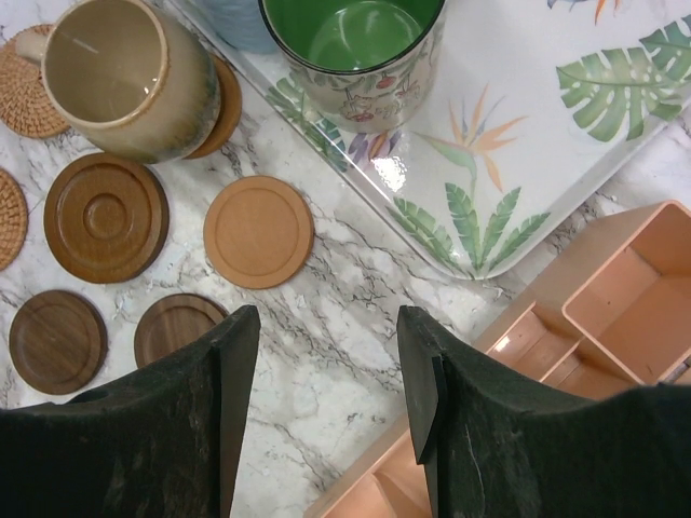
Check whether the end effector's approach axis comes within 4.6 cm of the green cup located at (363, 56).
Yes
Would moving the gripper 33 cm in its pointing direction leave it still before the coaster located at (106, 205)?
No
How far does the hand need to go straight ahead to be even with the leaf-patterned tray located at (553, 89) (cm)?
21.1
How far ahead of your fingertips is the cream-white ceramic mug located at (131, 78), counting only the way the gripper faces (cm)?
23.9
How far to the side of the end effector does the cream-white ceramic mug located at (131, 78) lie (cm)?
left by 15.7
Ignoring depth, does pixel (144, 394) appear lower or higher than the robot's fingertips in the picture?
Lower
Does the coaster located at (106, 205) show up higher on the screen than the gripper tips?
Yes
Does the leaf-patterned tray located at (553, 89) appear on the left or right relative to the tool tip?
right
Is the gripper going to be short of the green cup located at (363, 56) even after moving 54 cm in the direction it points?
No
